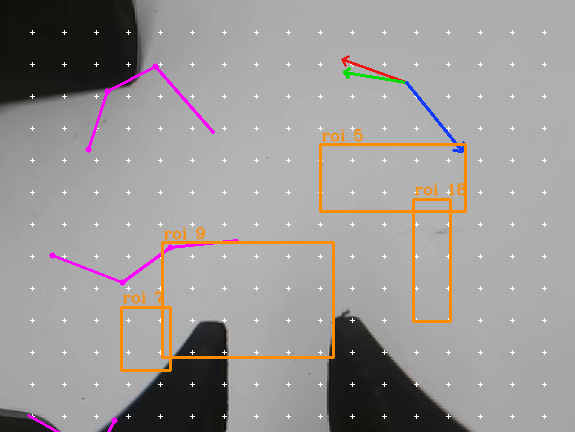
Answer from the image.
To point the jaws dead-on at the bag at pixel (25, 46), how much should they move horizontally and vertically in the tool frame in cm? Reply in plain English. It needs 18.9 centimeters left and 3.8 centimeters up.
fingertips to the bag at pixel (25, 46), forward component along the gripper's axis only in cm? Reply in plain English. 35.7 centimeters along the approach axis.
